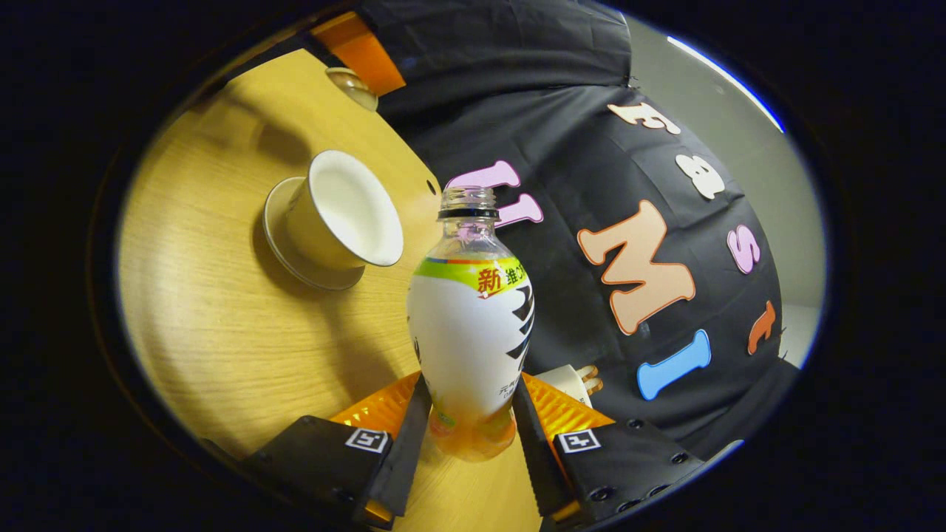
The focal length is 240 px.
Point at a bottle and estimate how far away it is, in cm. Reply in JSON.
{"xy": [471, 300], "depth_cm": 8.6}
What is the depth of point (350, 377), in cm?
13.5
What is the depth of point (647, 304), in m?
0.615
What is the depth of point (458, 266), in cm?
9.0
